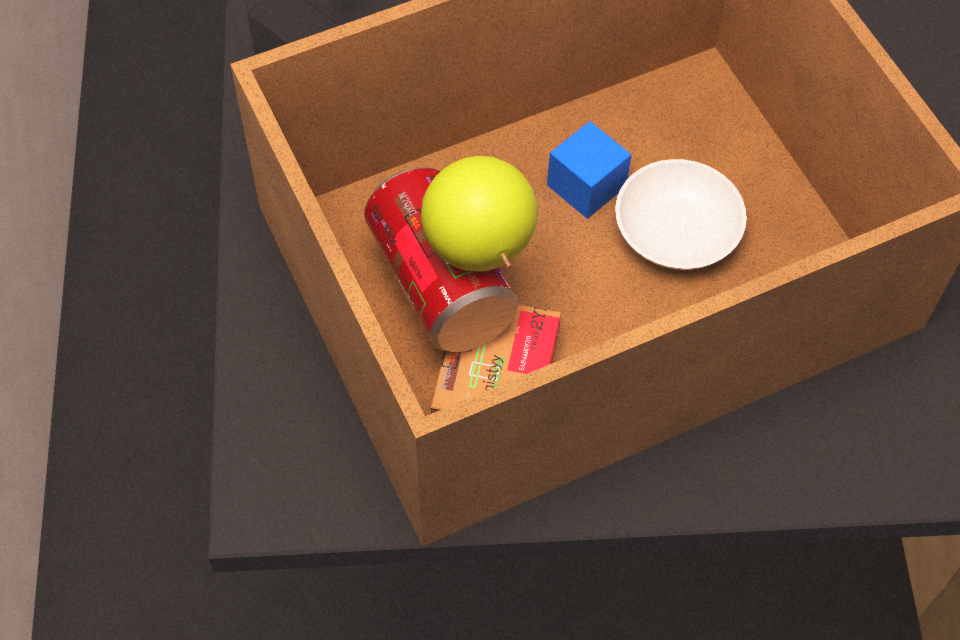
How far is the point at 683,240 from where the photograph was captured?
1.132m

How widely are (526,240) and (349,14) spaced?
0.355 m

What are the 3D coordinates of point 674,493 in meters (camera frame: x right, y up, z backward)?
(0.133, -0.119, -1.039)

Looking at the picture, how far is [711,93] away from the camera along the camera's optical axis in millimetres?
1205

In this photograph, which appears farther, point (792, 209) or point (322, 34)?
point (792, 209)

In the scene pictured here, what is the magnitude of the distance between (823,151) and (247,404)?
46.0 centimetres

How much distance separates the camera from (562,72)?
3.813 feet

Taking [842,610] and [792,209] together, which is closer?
[792,209]

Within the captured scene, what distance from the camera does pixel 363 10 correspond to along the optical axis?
4.093 feet

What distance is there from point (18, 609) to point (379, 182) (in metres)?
0.872

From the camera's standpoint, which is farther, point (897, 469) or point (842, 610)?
point (842, 610)

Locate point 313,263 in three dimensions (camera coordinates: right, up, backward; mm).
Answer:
(-109, 37, -992)

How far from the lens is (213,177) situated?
7.020 feet

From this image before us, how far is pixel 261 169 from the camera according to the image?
3.469 feet

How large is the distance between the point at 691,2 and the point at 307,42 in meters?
0.320

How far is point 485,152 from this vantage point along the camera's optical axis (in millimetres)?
1175

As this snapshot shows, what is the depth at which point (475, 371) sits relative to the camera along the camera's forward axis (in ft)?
3.448

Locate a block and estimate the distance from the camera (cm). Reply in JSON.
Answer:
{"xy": [588, 169], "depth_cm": 111.5}
